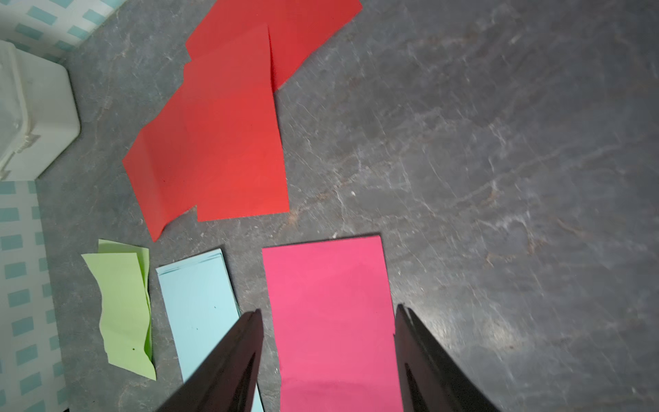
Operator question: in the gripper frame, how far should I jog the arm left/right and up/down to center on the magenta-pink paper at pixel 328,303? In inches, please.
right 0.1 in, then down 4.8 in
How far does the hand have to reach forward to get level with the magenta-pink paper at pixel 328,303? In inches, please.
roughly 4.7 in
